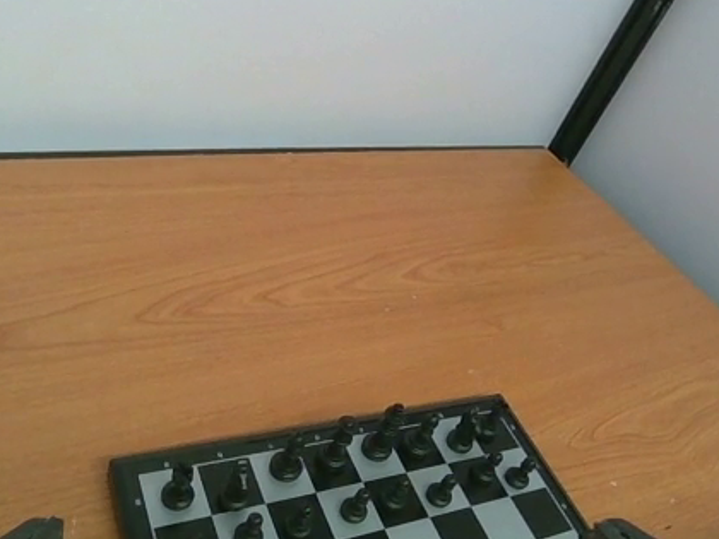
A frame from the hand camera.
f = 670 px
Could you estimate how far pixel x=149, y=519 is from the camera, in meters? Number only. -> 0.337
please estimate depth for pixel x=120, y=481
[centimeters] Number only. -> 34.8
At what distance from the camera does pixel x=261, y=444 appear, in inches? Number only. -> 15.6
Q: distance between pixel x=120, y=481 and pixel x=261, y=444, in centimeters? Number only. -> 8.6
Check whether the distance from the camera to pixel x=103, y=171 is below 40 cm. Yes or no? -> No.
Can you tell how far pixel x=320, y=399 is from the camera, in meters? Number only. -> 0.458
